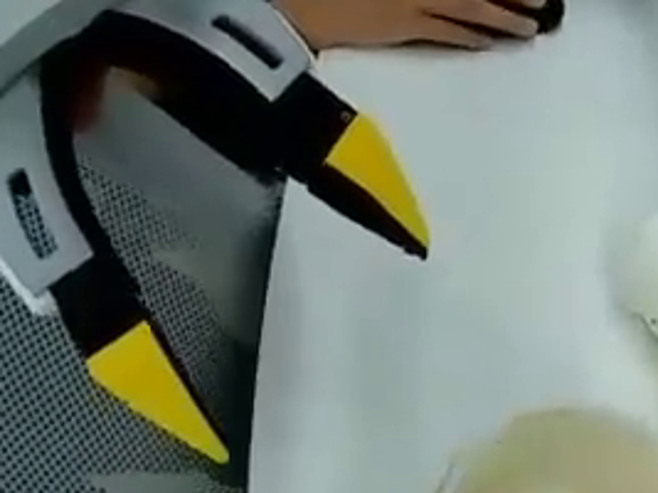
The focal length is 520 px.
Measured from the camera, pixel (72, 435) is 0.222 m away.
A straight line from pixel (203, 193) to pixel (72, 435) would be 0.144 m long.
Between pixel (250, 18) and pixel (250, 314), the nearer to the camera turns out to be pixel (250, 18).
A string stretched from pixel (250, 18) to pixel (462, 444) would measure 0.197 m.
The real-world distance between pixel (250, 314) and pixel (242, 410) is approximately 0.056 m.
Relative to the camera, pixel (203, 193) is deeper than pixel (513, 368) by 0.056 m.
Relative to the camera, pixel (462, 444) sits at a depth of 0.219 m.
